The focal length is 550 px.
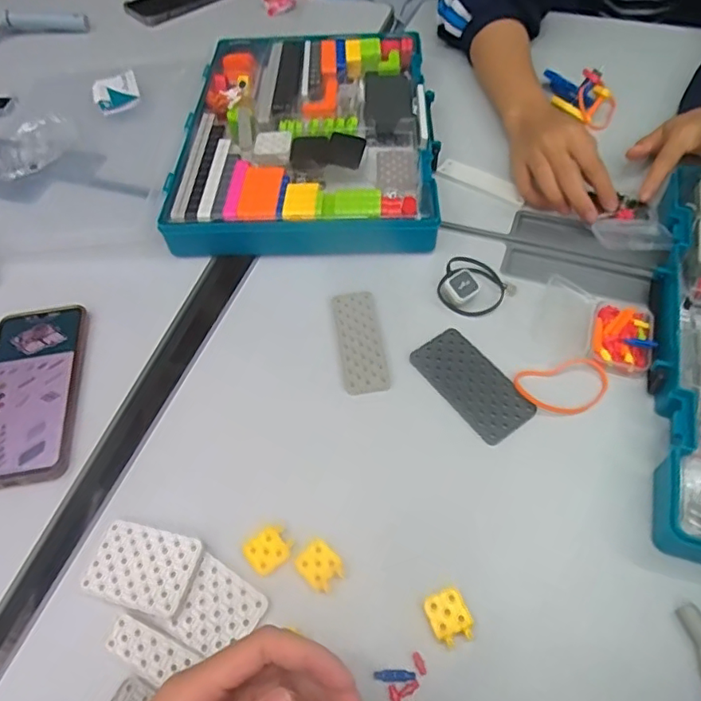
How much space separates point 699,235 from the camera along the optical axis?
0.46 meters

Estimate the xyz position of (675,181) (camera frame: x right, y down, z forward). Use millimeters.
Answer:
(300, -156, 510)

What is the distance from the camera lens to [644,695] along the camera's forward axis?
1.046 ft

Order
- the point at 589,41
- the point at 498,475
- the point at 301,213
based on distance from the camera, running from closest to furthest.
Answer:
the point at 498,475 < the point at 301,213 < the point at 589,41

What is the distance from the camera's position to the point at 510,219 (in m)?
0.55

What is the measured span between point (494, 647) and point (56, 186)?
0.58 m

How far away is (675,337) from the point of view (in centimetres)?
42.0

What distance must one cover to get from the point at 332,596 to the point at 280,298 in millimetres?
257

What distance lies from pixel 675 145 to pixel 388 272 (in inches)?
11.94

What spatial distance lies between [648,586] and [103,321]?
18.34 inches

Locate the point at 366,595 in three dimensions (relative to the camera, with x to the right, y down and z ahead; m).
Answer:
(0.010, 0.158, 0.357)

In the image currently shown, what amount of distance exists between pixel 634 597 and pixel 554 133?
1.303 ft

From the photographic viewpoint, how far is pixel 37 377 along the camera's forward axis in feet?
1.48

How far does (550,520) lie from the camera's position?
378 mm

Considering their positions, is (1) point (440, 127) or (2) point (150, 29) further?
(2) point (150, 29)

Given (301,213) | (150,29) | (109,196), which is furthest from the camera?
(150,29)

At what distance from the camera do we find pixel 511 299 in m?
0.48

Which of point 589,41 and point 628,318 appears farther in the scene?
point 589,41

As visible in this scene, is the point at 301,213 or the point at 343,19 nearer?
the point at 301,213

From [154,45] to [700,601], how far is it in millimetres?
927

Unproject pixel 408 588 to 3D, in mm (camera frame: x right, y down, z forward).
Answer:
(37, 153, 356)

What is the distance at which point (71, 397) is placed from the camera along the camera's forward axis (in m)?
0.44

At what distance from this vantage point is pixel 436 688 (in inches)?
12.89
